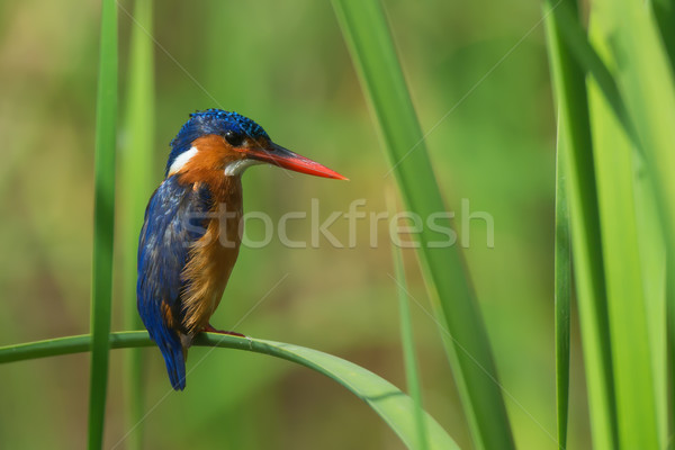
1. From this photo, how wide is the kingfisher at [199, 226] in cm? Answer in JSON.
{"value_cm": 3.8}
